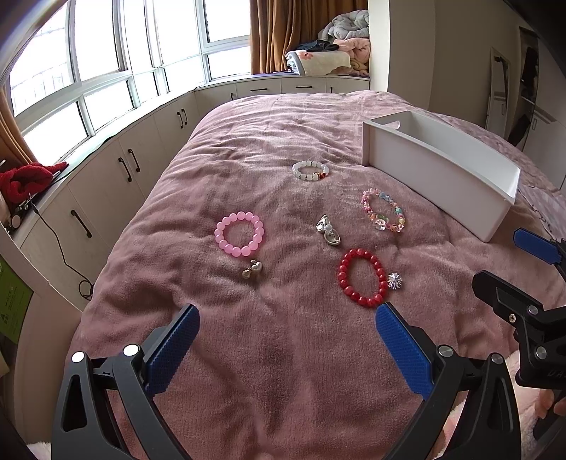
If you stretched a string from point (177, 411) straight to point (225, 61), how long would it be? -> Approx. 257.8 centimeters
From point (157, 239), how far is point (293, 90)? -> Approx. 167.7 centimeters
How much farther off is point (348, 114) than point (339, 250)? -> Approx. 31.2 centimeters
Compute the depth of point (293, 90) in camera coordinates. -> Approx. 140.6 centimeters
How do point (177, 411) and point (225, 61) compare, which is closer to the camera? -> Point (177, 411)
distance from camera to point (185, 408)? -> Approx. 14.7 centimeters
